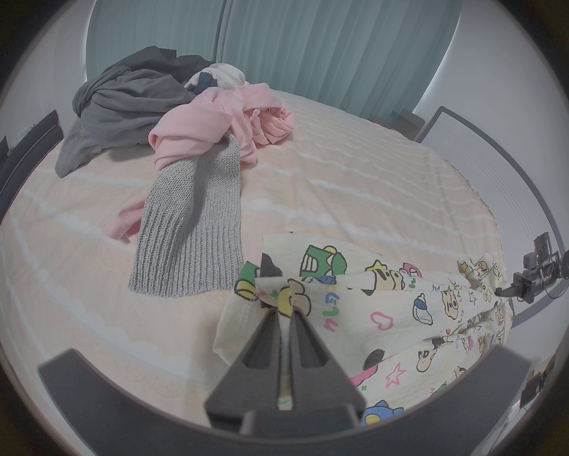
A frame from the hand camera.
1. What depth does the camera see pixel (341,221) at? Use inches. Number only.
7.2
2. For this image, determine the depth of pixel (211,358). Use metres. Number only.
0.079
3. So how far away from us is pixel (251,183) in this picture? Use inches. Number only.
7.3
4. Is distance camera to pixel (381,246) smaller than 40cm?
Yes.
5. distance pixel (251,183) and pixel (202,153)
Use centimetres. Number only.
7.3
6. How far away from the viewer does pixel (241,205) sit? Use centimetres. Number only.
16.3
